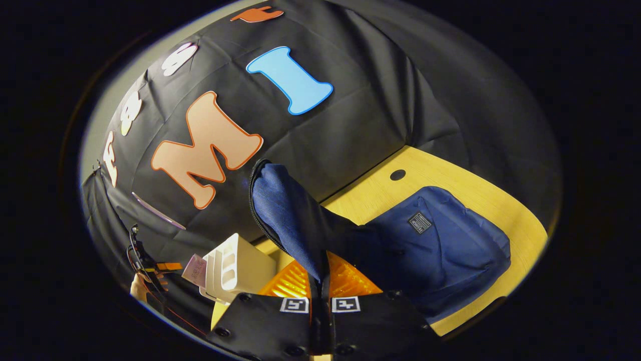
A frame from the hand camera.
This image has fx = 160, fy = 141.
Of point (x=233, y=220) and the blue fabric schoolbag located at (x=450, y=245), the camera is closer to the blue fabric schoolbag located at (x=450, y=245).
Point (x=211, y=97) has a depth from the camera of 32.3 centimetres.
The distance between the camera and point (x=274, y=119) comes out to 41.4 centimetres.
